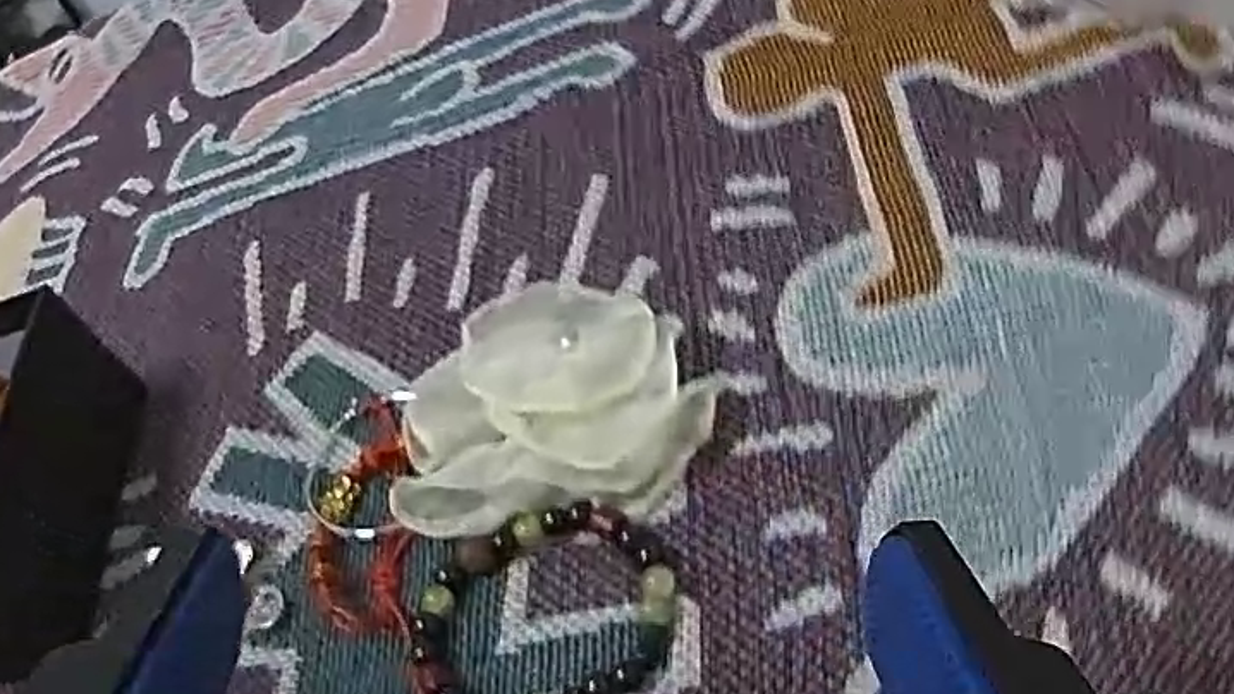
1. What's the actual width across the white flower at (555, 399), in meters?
Approx. 0.084 m
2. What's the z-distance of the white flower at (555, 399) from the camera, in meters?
Approx. 0.265 m
